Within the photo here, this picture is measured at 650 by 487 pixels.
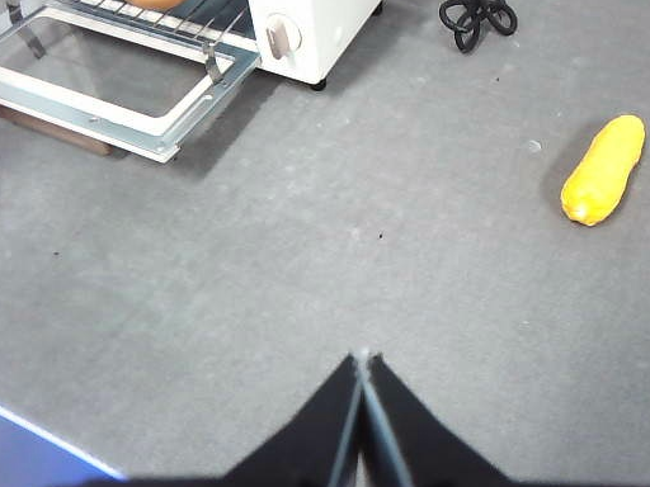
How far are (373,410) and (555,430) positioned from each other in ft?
1.118

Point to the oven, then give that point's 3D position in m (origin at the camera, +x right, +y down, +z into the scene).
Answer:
(312, 6), at (-0.010, -0.205, 0.504)

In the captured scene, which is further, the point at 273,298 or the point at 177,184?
the point at 177,184

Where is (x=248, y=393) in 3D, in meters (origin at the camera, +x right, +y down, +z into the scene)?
(-0.056, 0.111, 0.423)

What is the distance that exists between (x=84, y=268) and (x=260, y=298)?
15.3 centimetres

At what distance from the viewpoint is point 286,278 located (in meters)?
0.478

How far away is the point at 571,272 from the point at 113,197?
1.343 ft

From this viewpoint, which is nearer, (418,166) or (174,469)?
(174,469)

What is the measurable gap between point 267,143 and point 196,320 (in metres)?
0.198

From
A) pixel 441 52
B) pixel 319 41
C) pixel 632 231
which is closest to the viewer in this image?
pixel 632 231

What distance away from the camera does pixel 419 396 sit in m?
0.412

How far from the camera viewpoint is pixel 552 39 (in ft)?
2.079

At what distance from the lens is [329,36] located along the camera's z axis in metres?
0.552

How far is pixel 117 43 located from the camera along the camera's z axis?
675 millimetres

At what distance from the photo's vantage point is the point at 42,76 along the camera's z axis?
25.52 inches

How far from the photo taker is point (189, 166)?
21.96 inches

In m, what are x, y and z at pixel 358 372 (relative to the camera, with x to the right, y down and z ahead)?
(0.007, 0.026, 0.117)

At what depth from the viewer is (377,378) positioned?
0.114 m
